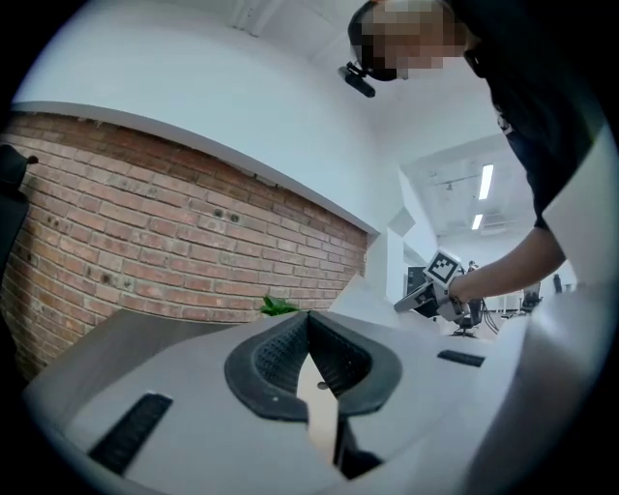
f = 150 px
[INFO] closest between point 232,313 and point 265,214: point 232,313
[INFO] camera depth of point 405,262: 198.6 cm
[INFO] point 370,212 z-depth: 110.3 cm
[INFO] viewer distance to point 250,275: 61.5 cm
[INFO] point 357,247 depth from viewpoint: 116.6 cm
[INFO] point 228,300 camera depth: 54.2 cm
